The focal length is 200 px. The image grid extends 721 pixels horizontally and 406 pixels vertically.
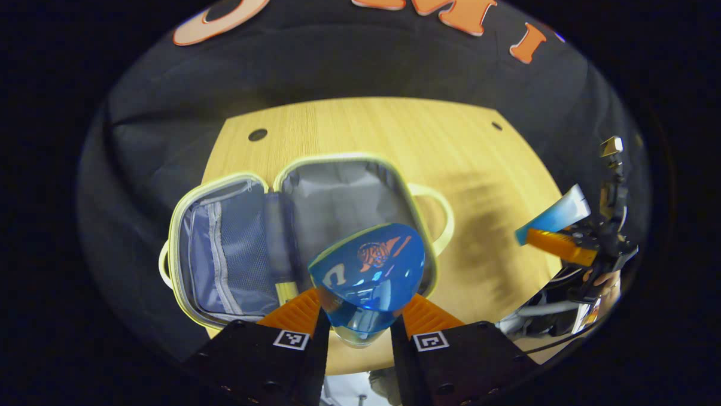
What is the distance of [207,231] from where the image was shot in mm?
271

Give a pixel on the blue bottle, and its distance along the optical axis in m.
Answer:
(368, 276), 0.069 m

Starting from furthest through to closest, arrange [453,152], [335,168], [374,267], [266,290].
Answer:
[453,152] → [335,168] → [266,290] → [374,267]

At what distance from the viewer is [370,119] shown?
1.673 feet

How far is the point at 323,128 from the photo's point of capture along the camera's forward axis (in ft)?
1.56

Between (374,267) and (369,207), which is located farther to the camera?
(369,207)

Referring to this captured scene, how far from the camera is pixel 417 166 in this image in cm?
44.4

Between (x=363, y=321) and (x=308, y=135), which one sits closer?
(x=363, y=321)

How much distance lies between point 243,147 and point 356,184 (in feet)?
1.08

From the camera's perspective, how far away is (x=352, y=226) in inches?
13.11

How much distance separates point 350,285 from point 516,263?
1.592ft

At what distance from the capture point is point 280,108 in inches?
19.85

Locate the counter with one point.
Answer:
(398, 133)

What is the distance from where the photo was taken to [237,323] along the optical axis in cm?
6.4

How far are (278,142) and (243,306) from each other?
422 millimetres

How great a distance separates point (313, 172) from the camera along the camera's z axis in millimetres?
344

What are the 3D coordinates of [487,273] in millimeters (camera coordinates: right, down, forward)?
(272, 172, 318)

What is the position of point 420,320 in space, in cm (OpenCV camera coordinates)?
(3.5, 7.8, 8.8)

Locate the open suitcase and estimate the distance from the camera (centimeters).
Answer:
(302,235), 30.4 centimeters

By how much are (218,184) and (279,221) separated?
7.03 inches
